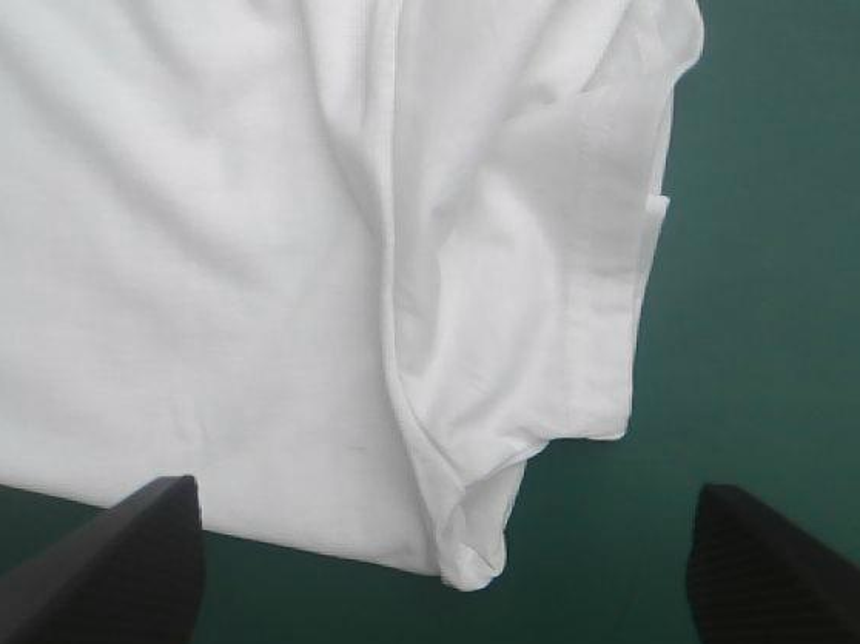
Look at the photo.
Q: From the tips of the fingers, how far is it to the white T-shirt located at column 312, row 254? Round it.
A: Distance from the claw tips to the white T-shirt located at column 312, row 254 is estimated at 0.16 metres.
